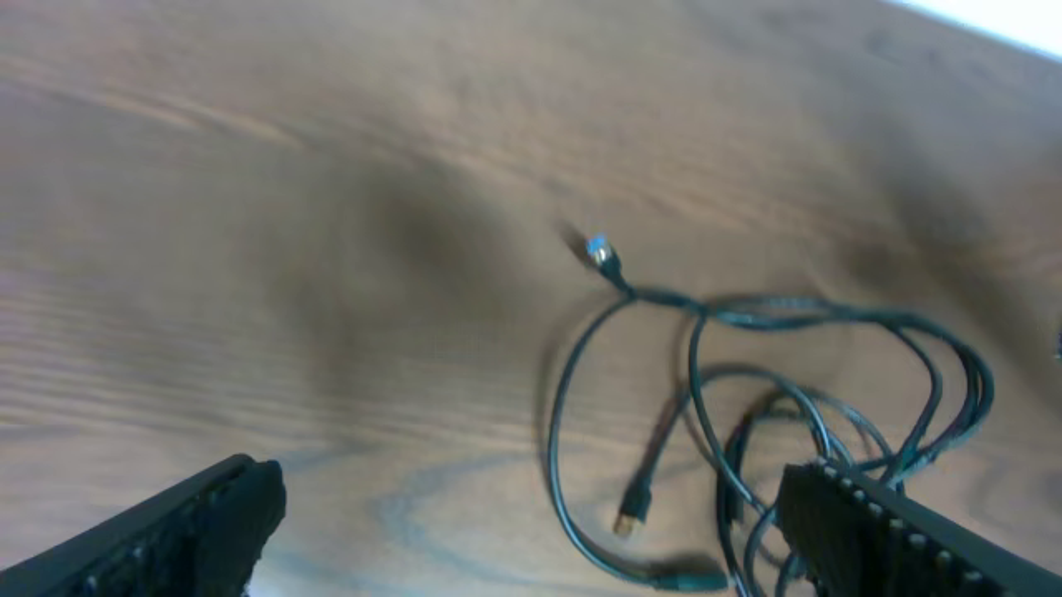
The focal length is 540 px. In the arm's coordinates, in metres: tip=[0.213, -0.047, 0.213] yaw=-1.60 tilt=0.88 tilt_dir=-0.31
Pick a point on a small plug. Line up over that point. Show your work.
Small plug: pixel (636, 503)
Where the gripper would land: (400, 502)
Error right in the picture ≈ 0.143 m
Error up in the picture ≈ 0.001 m
Picture right, in the arm's axes = (cos(yaw), sin(yaw)) = (cos(-1.60), sin(-1.60)) = (-0.029, -1.000)
Picture up, in the arm's axes = (-sin(yaw), cos(yaw)) = (1.000, -0.029)
Move = error right · picture right + error up · picture up = 0.143 · (-0.029, -1.000) + 0.001 · (1.000, -0.029) = (-0.003, -0.143) m
Goal = tip + move = (0.213, -0.047) + (-0.003, -0.143) = (0.210, -0.190) m
Distance to move = √((-0.003)² + (-0.143)²) = 0.143 m
Lined up before moving (within 0.02 m)? 0.143 ≥ 0.02, so no
